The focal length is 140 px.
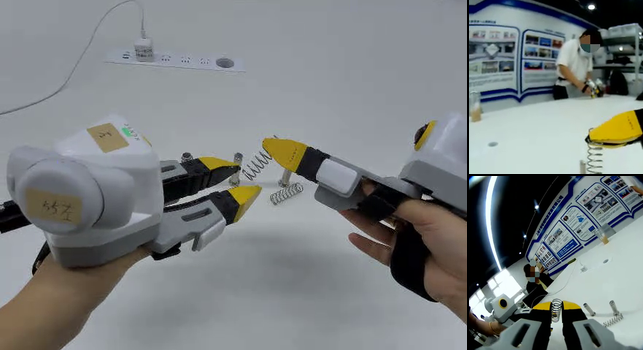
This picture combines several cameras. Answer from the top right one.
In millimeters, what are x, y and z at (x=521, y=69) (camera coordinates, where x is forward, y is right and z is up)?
(2352, -602, 321)

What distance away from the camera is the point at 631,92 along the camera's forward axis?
2130 millimetres

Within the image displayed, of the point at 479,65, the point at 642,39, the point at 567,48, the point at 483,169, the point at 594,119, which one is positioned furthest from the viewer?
the point at 642,39

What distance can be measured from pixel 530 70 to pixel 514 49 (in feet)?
1.526

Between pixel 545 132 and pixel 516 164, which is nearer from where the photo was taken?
pixel 516 164

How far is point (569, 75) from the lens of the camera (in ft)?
4.802

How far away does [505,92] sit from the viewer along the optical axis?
2200 millimetres

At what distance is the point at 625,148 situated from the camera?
0.341 metres

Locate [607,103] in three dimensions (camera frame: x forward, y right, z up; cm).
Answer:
(112.4, 43.8, -13.9)

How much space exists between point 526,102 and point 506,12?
163.6 cm

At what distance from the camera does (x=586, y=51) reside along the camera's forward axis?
1.559 metres

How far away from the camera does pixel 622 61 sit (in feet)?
7.052

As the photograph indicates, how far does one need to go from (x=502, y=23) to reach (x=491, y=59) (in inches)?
23.75

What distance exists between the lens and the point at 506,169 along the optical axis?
0.934 feet

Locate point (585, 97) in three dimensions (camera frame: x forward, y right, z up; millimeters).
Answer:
(1534, 327, -121)

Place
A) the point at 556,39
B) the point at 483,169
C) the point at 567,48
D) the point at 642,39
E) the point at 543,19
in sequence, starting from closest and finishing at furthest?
the point at 483,169 < the point at 567,48 < the point at 642,39 < the point at 543,19 < the point at 556,39

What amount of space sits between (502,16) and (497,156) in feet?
7.510

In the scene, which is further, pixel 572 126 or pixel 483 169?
pixel 572 126

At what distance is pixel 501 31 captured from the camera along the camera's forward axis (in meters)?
2.053

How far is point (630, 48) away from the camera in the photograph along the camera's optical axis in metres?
3.395

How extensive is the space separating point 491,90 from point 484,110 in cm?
31.9

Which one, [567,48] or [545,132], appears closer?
[545,132]

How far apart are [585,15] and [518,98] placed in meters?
2.548
